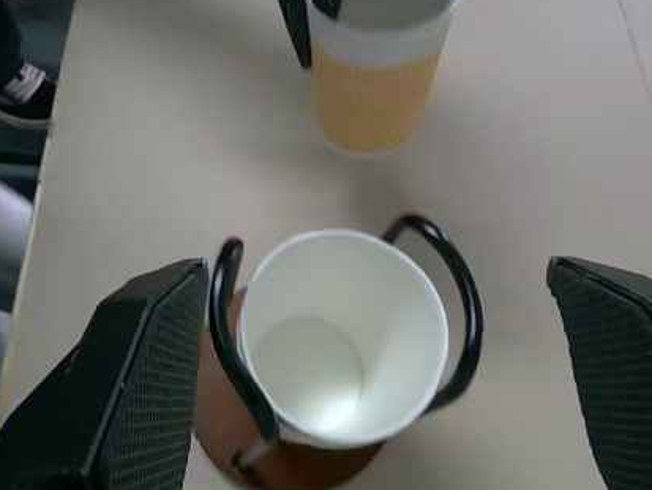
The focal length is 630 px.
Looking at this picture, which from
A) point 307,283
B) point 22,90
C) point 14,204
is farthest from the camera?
point 22,90

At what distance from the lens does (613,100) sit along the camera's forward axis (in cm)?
42.4

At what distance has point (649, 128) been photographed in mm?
419

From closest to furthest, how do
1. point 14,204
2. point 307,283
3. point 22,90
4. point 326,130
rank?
point 307,283, point 326,130, point 14,204, point 22,90

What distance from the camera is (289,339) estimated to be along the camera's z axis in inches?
11.65

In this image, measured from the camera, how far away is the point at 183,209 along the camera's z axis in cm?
32.9

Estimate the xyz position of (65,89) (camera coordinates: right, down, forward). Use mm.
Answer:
(-149, -89, 347)

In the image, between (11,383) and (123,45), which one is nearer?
(11,383)

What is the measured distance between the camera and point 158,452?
75 millimetres

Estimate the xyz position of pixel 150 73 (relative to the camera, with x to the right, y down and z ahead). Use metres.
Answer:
(-0.103, -0.101, 0.359)

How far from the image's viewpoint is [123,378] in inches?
2.66

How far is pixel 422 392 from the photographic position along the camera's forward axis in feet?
0.715

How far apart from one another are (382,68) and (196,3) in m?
0.166

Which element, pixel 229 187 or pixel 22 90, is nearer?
pixel 229 187

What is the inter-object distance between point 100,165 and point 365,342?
0.558 feet

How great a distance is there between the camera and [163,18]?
377mm

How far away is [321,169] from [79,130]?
0.135 m

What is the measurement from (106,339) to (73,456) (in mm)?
16

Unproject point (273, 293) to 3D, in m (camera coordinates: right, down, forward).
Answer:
(-0.022, 0.020, 0.267)

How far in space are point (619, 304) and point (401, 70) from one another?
0.221 m

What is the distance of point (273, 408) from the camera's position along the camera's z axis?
195 mm

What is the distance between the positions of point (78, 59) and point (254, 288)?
208mm

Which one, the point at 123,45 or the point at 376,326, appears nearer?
the point at 376,326
